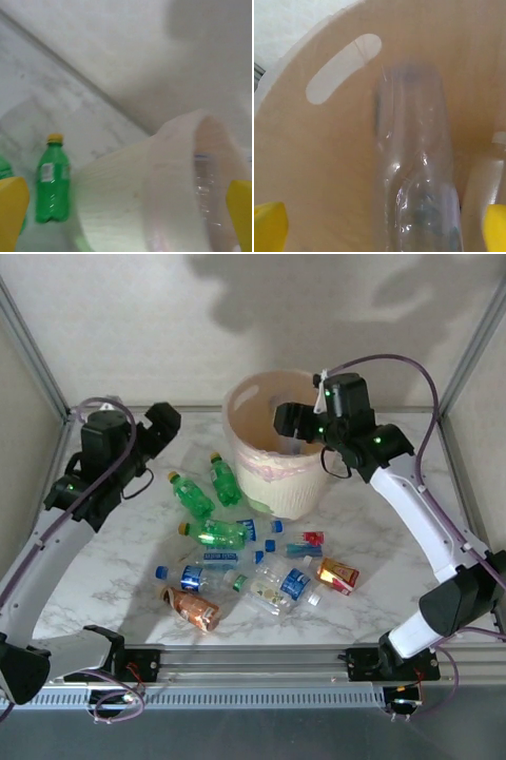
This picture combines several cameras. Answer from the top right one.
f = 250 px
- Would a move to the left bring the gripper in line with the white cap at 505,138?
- no
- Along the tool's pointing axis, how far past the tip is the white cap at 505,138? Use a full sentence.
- The white cap at 505,138 lies ahead of the gripper tips, along the gripper axis, by 21.9cm.
